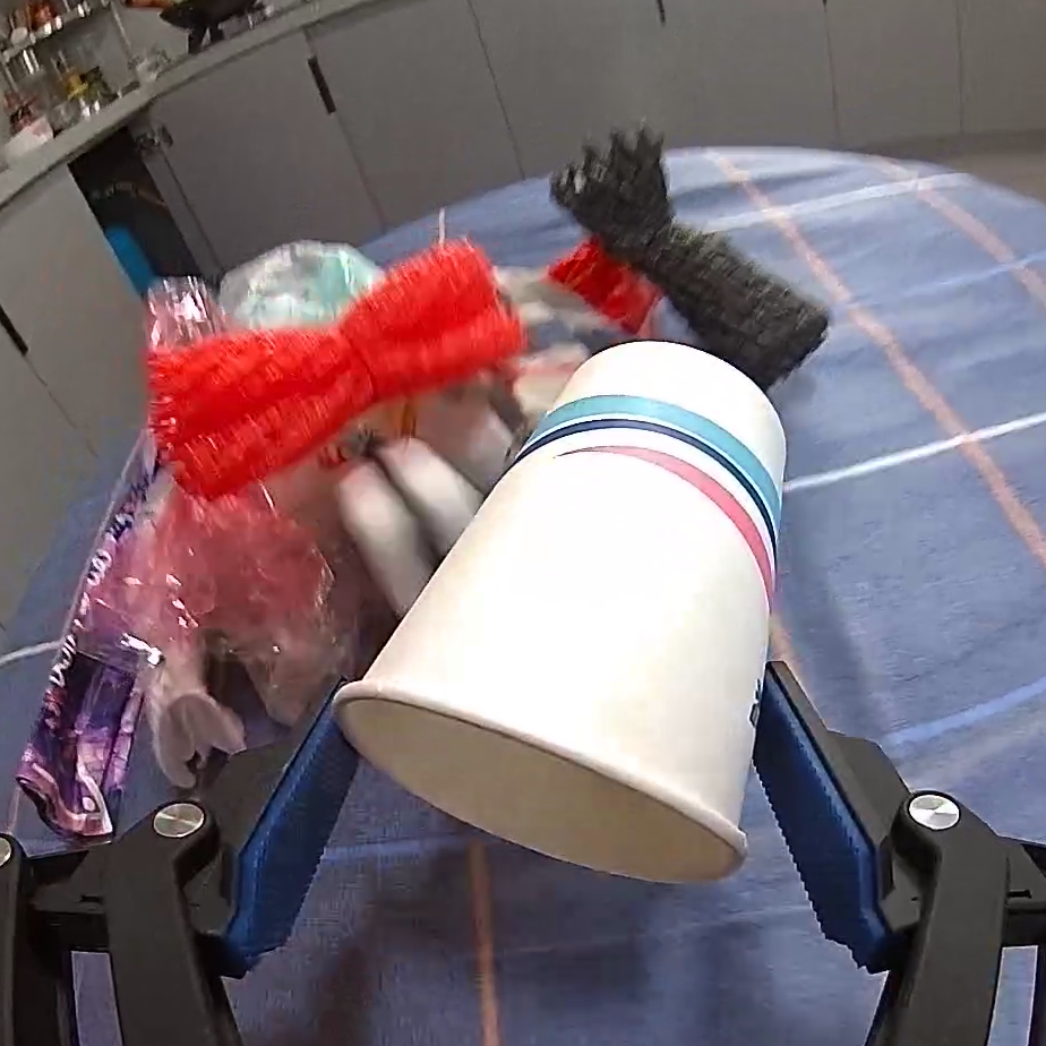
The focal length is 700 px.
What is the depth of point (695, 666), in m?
0.092
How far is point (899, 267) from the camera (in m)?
0.279
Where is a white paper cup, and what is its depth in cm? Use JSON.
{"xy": [565, 691], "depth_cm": 8.3}
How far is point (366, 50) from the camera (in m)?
1.328
